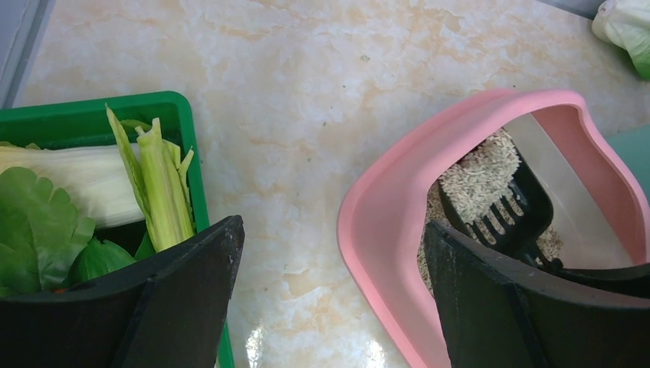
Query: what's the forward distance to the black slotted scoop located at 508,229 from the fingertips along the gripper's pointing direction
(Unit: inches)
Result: Approx. 4.0 in.
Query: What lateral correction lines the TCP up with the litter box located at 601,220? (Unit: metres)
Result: It comes to 0.308 m to the right.
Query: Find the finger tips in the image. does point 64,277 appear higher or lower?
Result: Point 64,277 is lower in the image.
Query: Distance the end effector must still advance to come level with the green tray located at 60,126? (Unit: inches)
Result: About 6.0 in, forward only.
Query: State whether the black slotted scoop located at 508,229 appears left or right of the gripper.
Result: Easy: right.
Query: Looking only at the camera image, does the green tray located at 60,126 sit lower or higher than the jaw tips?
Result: The green tray located at 60,126 is higher in the camera image.
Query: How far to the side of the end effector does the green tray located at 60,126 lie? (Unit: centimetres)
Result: Probably 24.9 cm to the left.
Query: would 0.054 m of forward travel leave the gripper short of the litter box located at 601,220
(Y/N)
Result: Y
